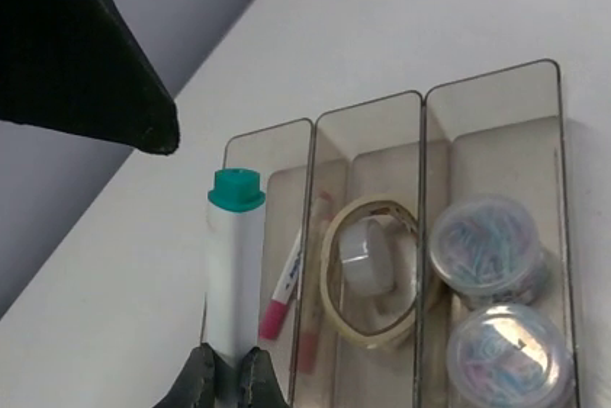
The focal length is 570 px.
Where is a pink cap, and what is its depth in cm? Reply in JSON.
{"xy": [273, 327], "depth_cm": 44.1}
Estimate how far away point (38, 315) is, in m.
0.623
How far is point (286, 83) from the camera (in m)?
0.519
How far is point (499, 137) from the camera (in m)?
0.389
